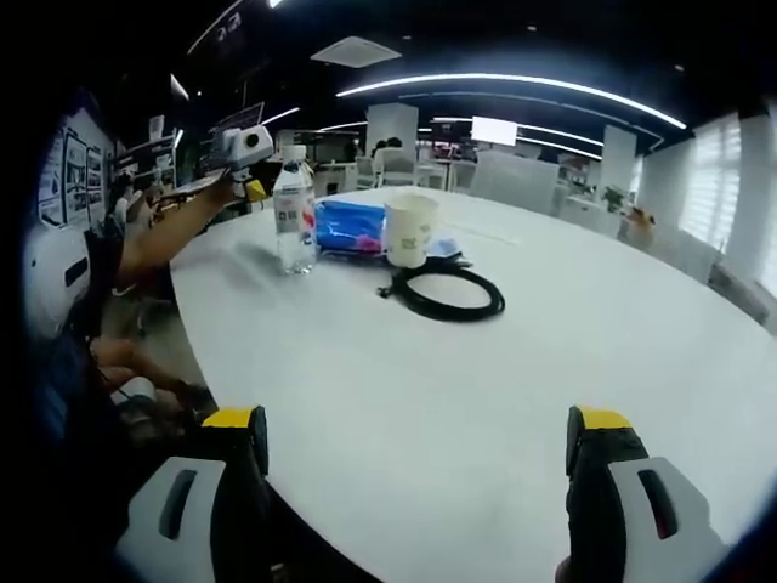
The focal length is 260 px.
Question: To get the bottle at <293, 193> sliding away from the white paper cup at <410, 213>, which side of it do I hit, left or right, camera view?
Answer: Right

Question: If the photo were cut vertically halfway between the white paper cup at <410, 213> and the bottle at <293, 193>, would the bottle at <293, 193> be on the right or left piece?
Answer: Left

